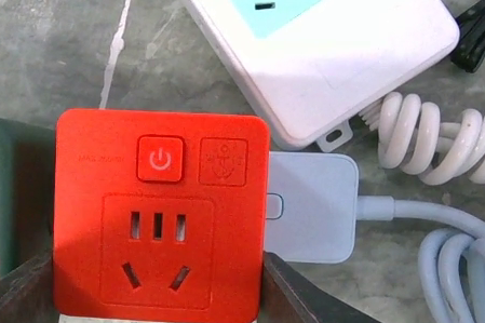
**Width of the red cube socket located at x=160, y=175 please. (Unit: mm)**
About 58 mm.

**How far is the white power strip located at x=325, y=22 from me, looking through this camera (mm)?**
About 181 mm.

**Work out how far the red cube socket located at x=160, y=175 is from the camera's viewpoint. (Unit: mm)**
About 128 mm.

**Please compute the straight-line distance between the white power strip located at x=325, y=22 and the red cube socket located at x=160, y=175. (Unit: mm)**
About 103 mm.

